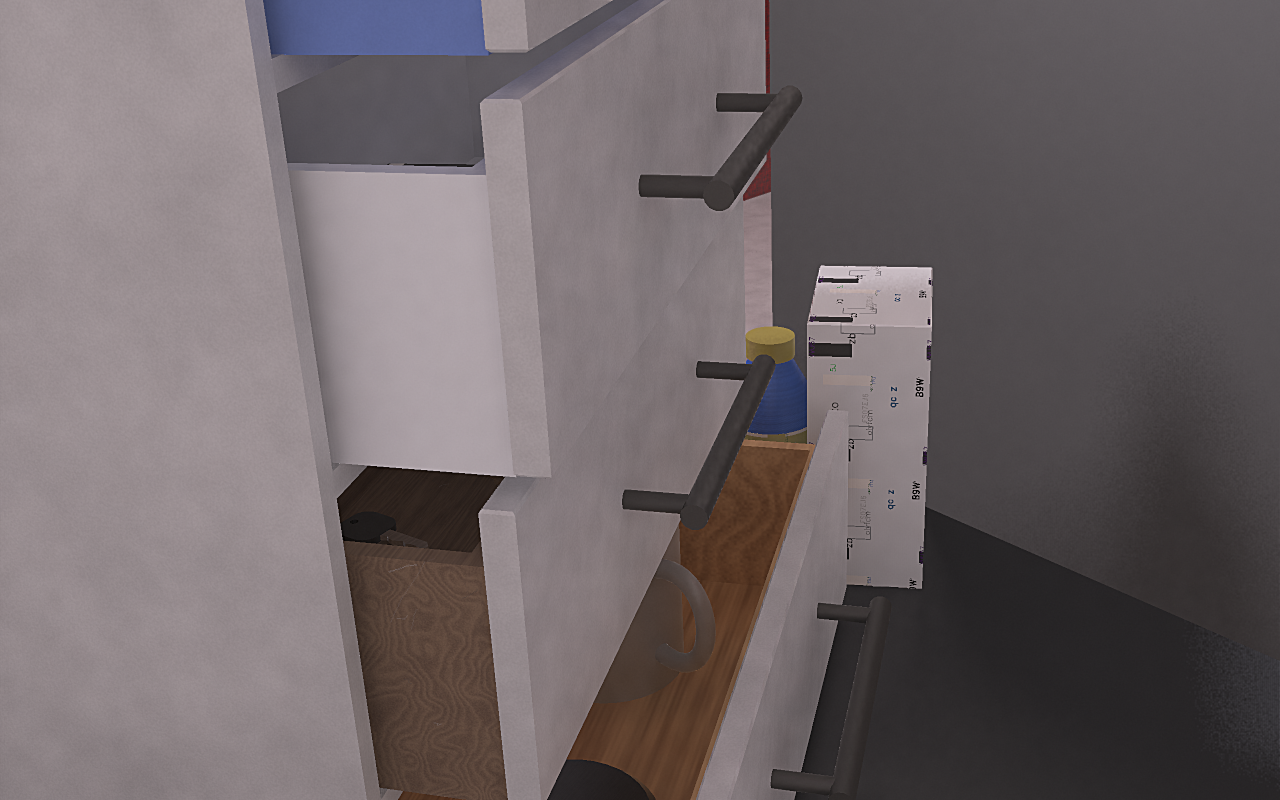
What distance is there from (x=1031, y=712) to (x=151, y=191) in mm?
528

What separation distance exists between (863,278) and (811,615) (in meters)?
0.252

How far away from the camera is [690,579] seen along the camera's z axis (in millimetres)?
717

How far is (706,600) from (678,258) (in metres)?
0.209

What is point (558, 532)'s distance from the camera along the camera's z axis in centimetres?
48.8

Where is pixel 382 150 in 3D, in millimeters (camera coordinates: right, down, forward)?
(-120, -116, 675)

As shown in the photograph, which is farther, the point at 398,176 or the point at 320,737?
the point at 320,737

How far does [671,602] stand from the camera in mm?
752

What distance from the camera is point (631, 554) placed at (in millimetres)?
585

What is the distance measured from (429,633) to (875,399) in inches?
16.05

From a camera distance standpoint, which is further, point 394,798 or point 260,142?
point 394,798

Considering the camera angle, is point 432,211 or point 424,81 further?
point 424,81

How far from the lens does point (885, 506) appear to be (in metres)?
0.846

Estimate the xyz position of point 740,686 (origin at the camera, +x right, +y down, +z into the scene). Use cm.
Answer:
(4.0, 11.3, 57.1)

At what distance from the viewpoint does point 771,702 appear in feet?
1.940

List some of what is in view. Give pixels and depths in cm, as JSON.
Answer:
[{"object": "box", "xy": [883, 406], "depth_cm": 82.0}]

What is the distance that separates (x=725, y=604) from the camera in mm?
836

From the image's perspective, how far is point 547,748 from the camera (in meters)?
0.491
